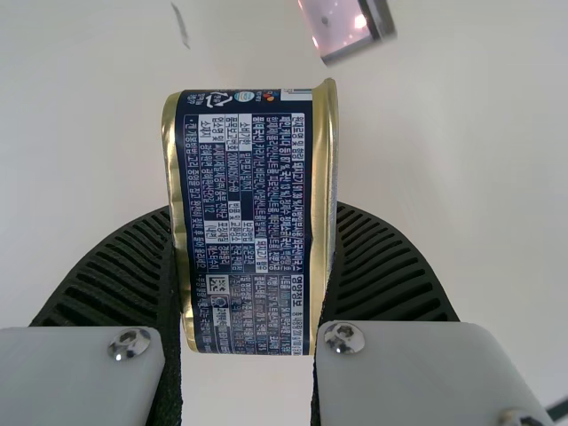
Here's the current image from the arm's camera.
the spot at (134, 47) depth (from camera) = 20.0 cm
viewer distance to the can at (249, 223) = 9.7 cm
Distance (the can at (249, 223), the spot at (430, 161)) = 19.1 cm
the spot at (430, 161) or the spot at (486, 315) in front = the spot at (430, 161)
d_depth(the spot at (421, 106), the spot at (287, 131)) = 14.6 cm
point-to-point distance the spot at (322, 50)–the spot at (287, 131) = 15.3 cm
